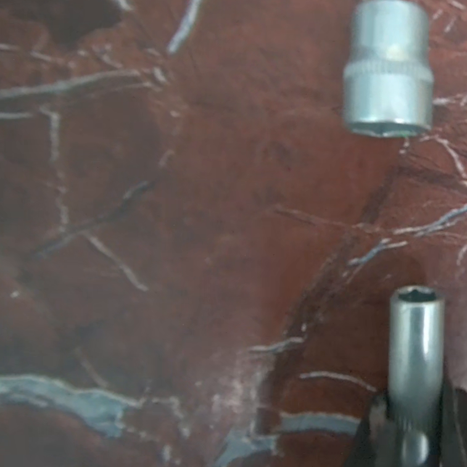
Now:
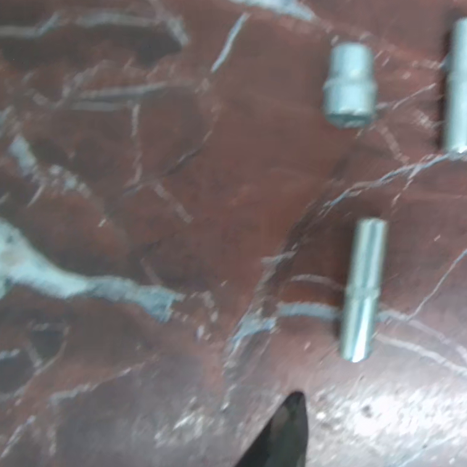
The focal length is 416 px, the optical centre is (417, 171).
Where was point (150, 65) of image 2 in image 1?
[74, 46]
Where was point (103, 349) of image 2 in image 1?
out of view
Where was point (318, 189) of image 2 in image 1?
[339, 239]
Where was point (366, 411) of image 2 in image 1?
out of view
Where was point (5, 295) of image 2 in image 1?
out of view
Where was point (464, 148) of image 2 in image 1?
out of view
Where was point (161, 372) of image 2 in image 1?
out of view
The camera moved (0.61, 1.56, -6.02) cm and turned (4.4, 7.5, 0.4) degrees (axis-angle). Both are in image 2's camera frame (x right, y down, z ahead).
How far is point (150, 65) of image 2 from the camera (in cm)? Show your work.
Match in image 1: (74, 46)
Lens distortion: small, but non-square pixels can throw off triangulation
Depth ≈ 13.8 cm
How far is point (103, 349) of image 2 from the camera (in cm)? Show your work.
Match in image 1: out of view, so can't triangulate
Depth ≈ 13.3 cm
